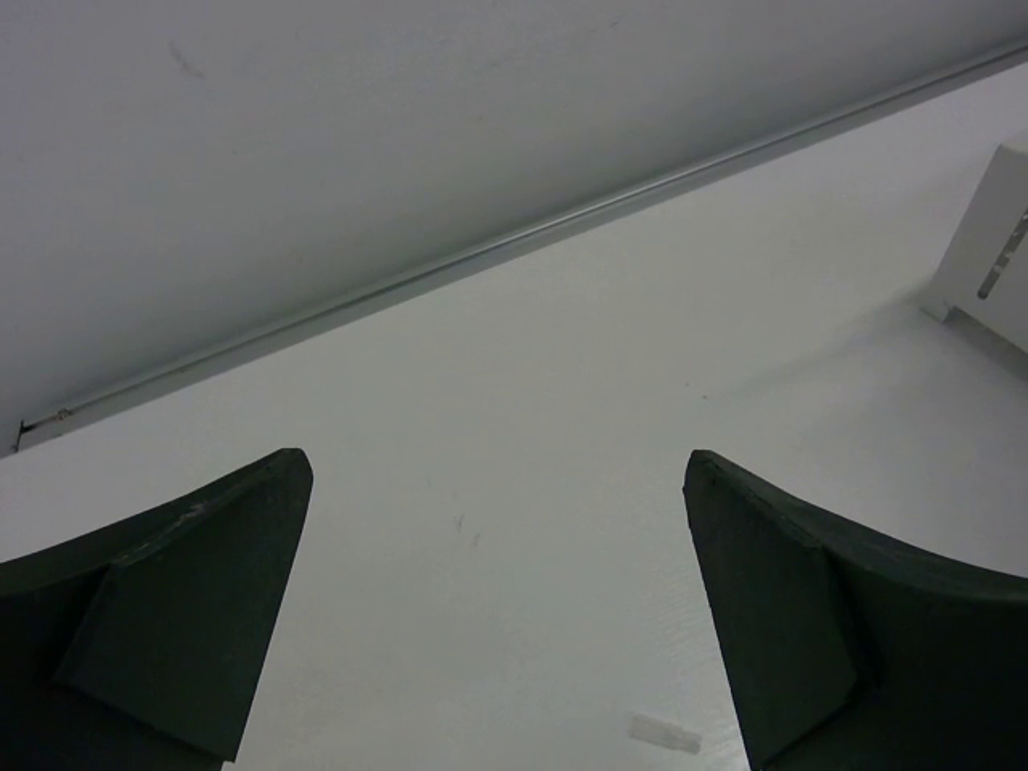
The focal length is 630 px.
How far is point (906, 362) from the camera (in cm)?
41.2
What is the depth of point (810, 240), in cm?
49.2
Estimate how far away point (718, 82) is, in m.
0.560
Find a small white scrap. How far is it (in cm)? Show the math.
Position in the image: (644, 730)
Edge pixels: (630, 724), (699, 745)
Size in the image = √((699 - 630)² + (745 - 724)²) = 72 px
Actual size ≈ 3.4 cm
Distance = focal length × actual size / size in the image = 630 × 3.4 / 72 = 29.8 cm
